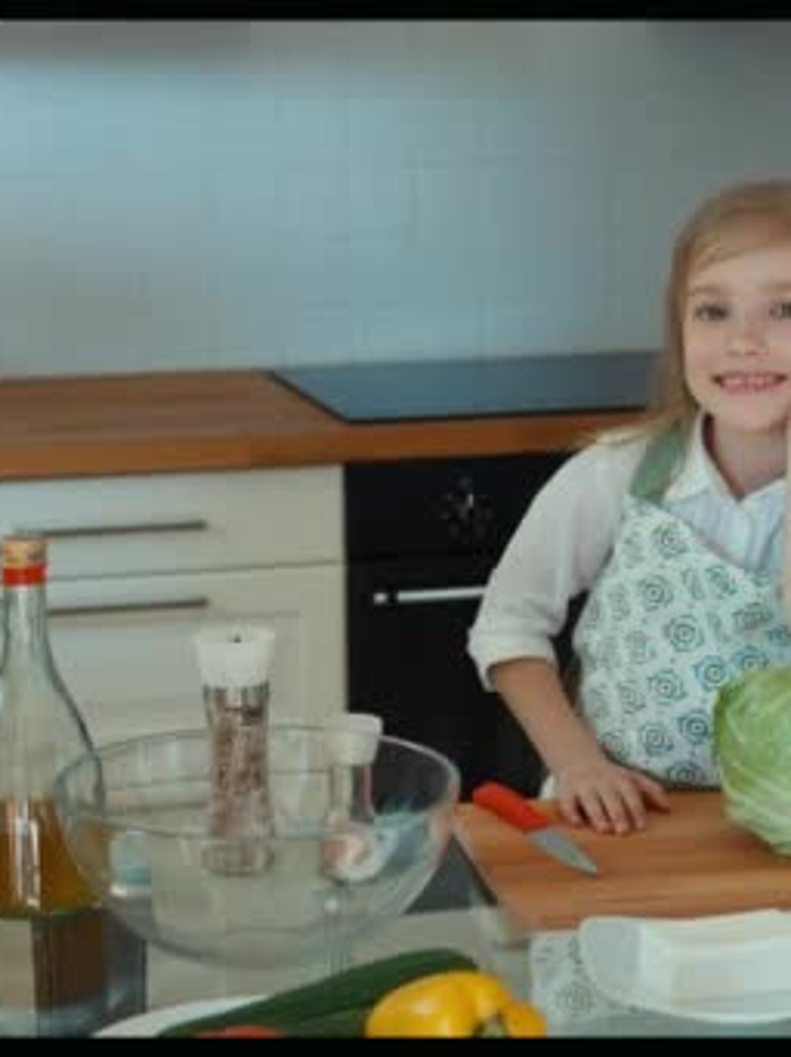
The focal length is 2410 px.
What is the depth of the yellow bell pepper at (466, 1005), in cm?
106.1
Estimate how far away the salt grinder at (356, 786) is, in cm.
141.6
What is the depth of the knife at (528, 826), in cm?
153.3
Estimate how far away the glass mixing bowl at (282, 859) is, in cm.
125.4
